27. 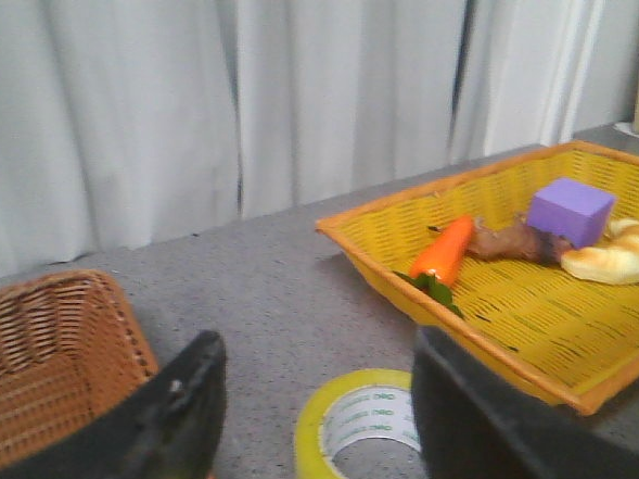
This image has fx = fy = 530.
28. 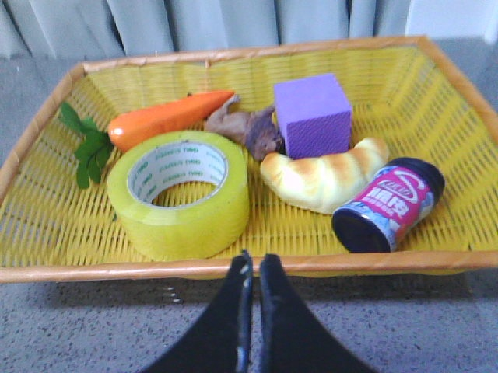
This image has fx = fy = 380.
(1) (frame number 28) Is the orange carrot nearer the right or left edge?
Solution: left
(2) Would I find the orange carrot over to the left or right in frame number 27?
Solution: right
